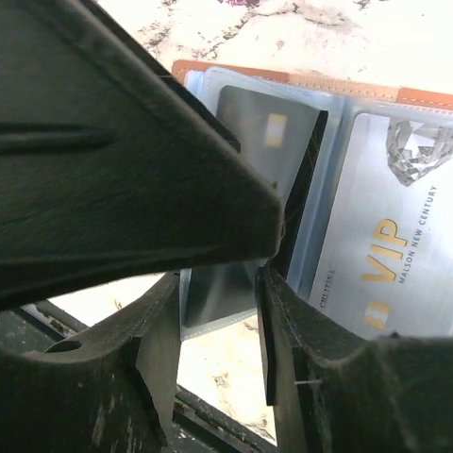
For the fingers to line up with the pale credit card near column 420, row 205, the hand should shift 72 mm right.
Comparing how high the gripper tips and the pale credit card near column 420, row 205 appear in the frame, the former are lower.
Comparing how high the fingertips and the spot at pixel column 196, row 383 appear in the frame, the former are higher.
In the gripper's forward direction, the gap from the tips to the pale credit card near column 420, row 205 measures 13 mm.
